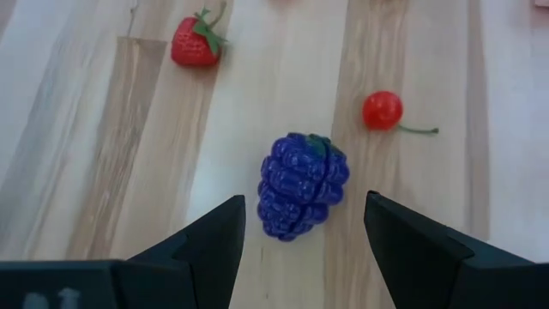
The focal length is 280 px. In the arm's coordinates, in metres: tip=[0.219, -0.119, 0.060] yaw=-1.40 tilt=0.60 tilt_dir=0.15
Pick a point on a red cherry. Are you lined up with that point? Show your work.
Red cherry: pixel (383, 109)
Going straight down, the gripper lands at: (295, 211)
Error right in the image ~ 0.057 m
Error up in the image ~ 0.063 m
Image right, in the arm's axes = (cos(yaw), sin(yaw)) = (cos(-1.40), sin(-1.40)) = (0.170, -0.985)
Image up, in the arm's axes = (-sin(yaw), cos(yaw)) = (0.985, 0.170)
Move = error right * image right + error up * image up = 0.057 * (0.170, -0.985) + 0.063 * (0.985, 0.170) = (0.072, -0.045) m
Goal = tip + move = (0.219, -0.119) + (0.072, -0.045) = (0.291, -0.164) m
Distance to move = sqrt(0.072**2 + (-0.045)**2) = 0.085 m
Lined up (within 0.02 m)? 0.085 >= 0.02, so no
